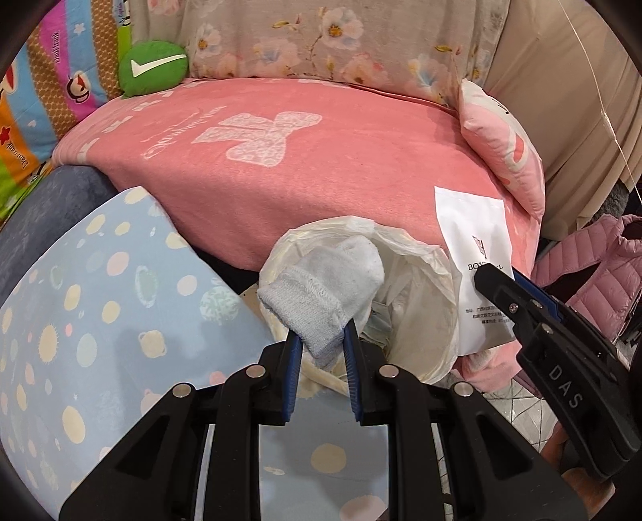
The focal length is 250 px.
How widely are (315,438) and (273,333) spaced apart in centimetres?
12.0

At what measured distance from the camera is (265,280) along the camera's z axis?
0.278 metres

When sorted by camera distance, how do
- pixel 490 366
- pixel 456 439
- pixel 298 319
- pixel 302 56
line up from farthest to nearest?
pixel 302 56 → pixel 490 366 → pixel 298 319 → pixel 456 439

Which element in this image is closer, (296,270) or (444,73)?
(296,270)

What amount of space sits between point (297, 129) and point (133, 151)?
39.2 cm

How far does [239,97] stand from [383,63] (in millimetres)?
509

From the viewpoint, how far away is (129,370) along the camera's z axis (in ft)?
0.658

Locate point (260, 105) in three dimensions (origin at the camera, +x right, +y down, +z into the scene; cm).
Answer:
(-16.7, -42.1, 56.2)

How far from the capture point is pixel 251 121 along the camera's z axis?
0.492m

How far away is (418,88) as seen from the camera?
0.682 m

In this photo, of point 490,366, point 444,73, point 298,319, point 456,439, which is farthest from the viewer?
point 444,73

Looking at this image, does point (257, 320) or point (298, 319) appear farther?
point (257, 320)

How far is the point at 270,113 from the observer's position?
1.733 ft

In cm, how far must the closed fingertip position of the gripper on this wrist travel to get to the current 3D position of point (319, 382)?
12.7

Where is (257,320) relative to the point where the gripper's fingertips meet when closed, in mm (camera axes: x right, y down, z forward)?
(-73, 34, 140)

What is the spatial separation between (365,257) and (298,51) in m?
0.963

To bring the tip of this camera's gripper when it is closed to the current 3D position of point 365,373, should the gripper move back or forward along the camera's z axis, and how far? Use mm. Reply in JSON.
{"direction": "back", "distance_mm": 53}

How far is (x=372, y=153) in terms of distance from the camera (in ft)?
1.468

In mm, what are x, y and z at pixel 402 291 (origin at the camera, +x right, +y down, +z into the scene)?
(133, 52, 390)

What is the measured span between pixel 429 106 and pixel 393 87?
5.78 inches

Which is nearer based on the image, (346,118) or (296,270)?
(296,270)

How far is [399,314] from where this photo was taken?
1.321 ft

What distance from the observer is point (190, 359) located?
0.228 m

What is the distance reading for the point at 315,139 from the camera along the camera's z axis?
0.457 m

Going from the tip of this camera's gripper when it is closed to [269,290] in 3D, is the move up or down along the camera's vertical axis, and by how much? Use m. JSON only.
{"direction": "up", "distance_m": 0.021}

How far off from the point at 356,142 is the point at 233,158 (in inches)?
9.77

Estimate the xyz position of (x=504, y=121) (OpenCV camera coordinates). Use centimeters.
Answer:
(47.3, -35.9, 43.1)
